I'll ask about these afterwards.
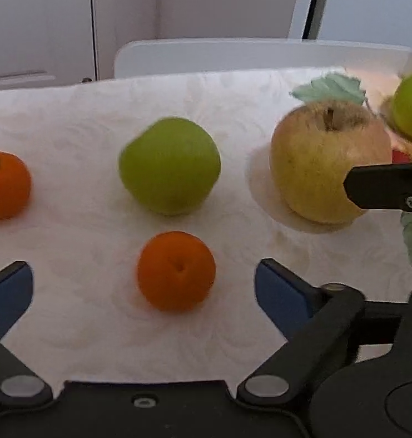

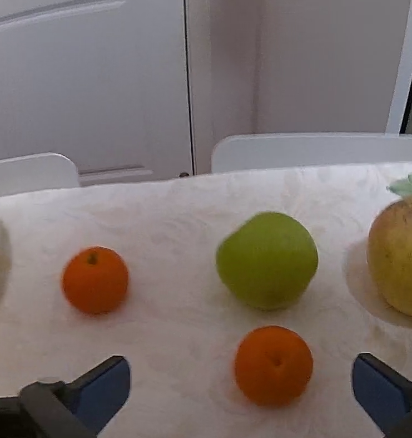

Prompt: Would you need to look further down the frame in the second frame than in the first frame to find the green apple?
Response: yes

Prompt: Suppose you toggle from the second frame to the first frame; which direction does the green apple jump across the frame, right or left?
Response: left

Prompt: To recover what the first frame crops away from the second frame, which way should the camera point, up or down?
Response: up

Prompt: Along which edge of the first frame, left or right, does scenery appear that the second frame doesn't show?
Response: right

